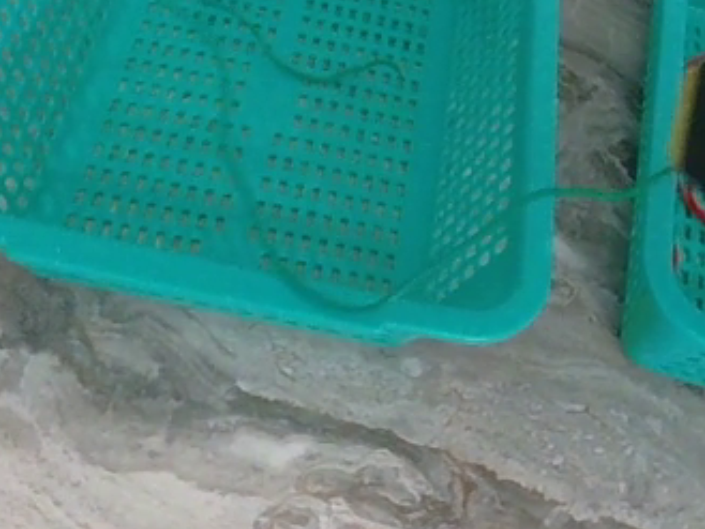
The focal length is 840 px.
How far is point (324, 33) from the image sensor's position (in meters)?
0.51

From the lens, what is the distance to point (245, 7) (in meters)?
0.51

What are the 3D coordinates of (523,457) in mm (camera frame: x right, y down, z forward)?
(82, 92, 404)

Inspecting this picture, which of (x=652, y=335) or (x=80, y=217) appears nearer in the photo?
(x=652, y=335)

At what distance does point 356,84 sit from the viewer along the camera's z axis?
19.29 inches

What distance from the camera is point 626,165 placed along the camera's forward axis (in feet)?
1.64

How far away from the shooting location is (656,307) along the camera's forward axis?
333 mm

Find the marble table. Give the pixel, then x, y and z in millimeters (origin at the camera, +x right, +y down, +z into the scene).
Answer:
[303,502], at (-22, 106, 378)

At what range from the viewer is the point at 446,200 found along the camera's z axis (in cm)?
43.1

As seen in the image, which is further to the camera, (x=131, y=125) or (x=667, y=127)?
(x=131, y=125)

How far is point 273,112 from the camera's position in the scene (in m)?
0.47

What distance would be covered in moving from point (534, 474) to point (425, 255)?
120mm

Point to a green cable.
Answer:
(590,191)

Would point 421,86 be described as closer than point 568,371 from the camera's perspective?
No

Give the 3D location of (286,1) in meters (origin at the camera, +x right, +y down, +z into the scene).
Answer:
(-0.041, -0.162, 0.513)

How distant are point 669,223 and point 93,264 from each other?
232 mm

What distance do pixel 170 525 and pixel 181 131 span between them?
206 millimetres

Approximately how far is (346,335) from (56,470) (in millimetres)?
141

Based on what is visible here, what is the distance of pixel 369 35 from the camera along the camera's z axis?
0.51 metres
